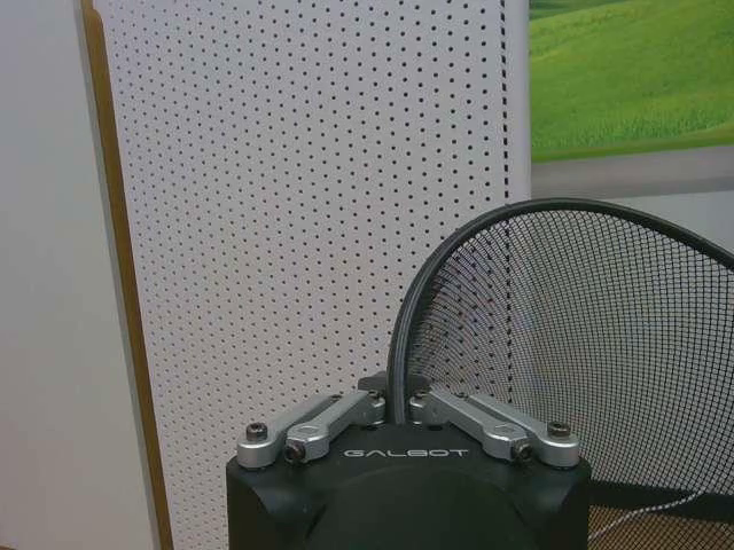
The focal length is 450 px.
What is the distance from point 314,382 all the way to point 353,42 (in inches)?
16.27

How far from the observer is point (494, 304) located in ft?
1.640

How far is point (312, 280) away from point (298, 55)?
26.9 cm

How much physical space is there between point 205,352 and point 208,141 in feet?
0.950

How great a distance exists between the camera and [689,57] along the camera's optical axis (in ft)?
2.710

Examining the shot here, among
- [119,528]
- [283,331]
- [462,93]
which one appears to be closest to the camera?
[462,93]

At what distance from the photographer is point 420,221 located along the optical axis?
510mm

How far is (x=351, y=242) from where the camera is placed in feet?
1.768

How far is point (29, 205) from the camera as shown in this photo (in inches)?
28.27

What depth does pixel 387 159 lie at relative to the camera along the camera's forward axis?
513 mm

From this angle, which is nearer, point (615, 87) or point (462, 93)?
point (462, 93)

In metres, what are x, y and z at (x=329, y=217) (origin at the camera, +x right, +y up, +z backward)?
(-0.045, 0.078, -0.546)

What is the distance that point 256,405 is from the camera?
0.623m

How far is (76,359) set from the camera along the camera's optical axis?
74.5 cm

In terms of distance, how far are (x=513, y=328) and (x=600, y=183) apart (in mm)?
566

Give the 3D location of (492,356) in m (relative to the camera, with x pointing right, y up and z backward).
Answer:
(0.143, -0.087, -0.511)

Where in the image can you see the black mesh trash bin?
[575,343]

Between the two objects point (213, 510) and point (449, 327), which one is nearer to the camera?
point (449, 327)
